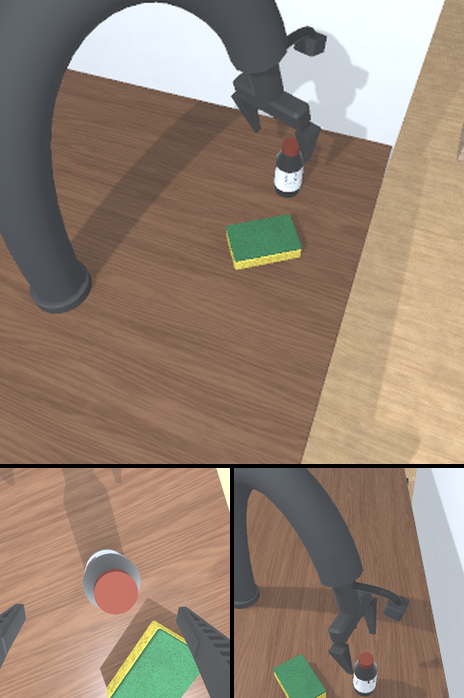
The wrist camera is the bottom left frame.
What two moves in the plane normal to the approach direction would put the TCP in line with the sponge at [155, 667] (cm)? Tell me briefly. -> Go 6.0 cm to the right and 11.1 cm down.
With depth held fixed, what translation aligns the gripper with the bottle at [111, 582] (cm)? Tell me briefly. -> Correction is 0.7 cm to the right and 2.0 cm up.
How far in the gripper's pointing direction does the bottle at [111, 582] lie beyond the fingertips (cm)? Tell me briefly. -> Something like 0.7 cm.
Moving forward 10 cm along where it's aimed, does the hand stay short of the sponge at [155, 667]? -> no
